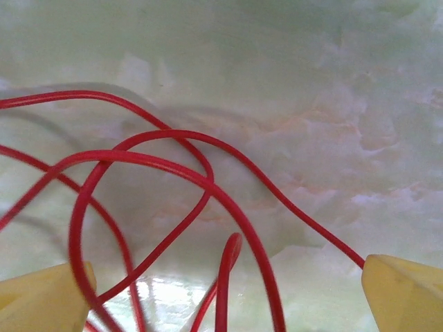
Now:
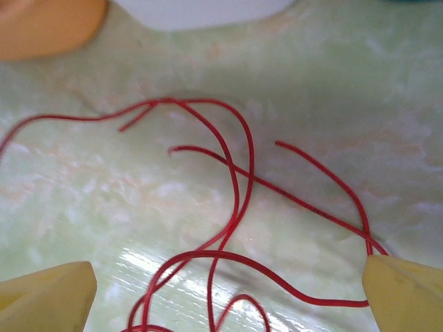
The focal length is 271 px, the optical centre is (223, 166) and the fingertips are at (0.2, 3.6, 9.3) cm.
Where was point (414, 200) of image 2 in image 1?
[352, 193]
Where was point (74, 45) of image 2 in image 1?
out of view
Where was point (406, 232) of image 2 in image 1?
[345, 231]
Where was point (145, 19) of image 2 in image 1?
out of view
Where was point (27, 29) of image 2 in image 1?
out of view
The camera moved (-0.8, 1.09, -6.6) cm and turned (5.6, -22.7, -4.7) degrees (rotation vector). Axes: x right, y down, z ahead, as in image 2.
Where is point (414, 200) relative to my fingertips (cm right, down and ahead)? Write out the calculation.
Match in image 1: (352, 193)
Lens distortion: small
Without the rotation = (352, 193) rotated by (-5.6, 22.7, 4.7) degrees = (525, 255)
Shift in x = 525 − 414 = 111 px
Pixels from centre = 525 − 223 = 302 px
Depth = (focal length × move right − pixels from centre × move ahead) ÷ shift = (271 × (-0.8) − 302 × (-6.6)) ÷ 111 = (-216.8 − (-1993.2)) ÷ 111 = 1776.4 ÷ 111 = 16.0 cm
Right of the camera ≈ 11.5 cm
Down from the camera ≈ 2.1 cm
From the fingertips = (right, down, depth) − fingertips = (11.5, 2.1, 16.0) − (0.2, 3.6, 9.3) = (11.3, -1.5, 6.7) cm
Between the fingers? no
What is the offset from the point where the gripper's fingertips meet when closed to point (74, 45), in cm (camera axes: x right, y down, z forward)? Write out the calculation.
Match in image 1: out of view, so can't triangulate
Depth by eye ≈ 22.1 cm
Right of the camera ≈ -12.3 cm
Down from the camera ≈ -10.0 cm
From the fingertips = (right, down, depth) − fingertips = (-12.3, -10.0, 22.1) − (0.2, 3.6, 9.3) = (-12.5, -13.6, 12.8) cm
Between the fingers? no
